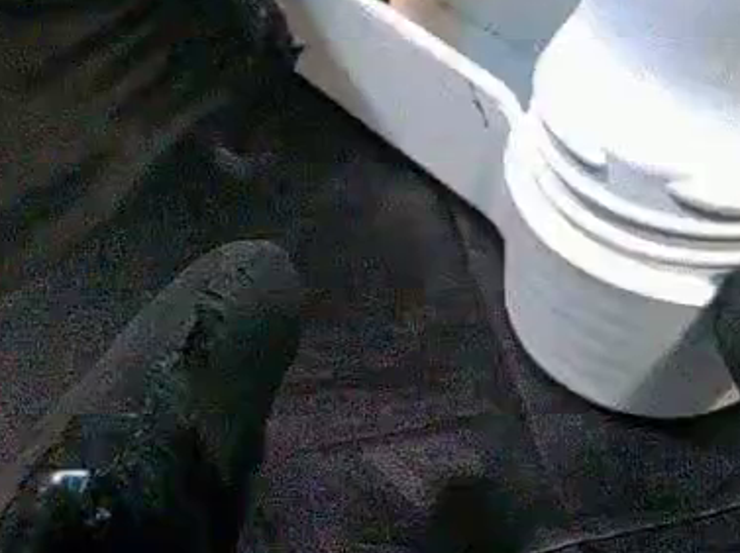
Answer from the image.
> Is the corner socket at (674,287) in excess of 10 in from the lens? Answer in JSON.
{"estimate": false}
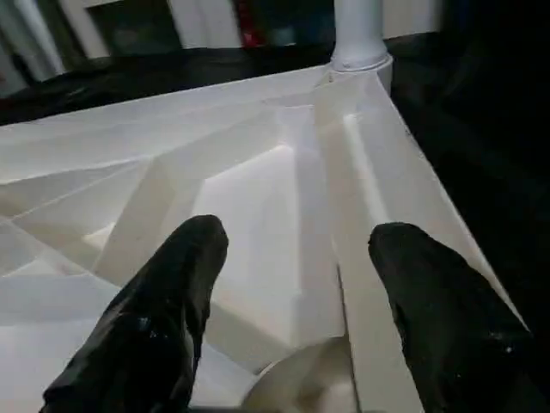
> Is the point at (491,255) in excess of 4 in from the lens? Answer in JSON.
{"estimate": true}
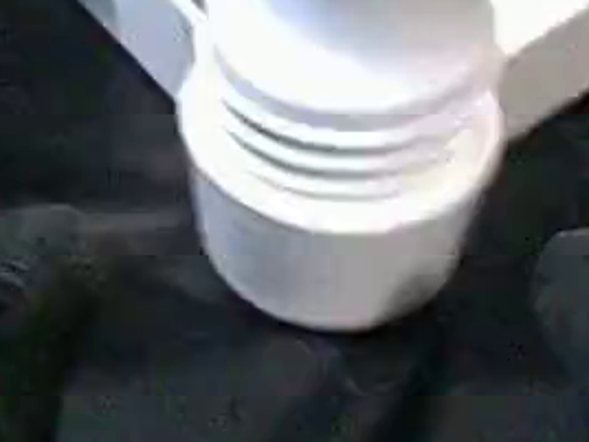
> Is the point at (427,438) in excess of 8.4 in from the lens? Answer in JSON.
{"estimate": false}
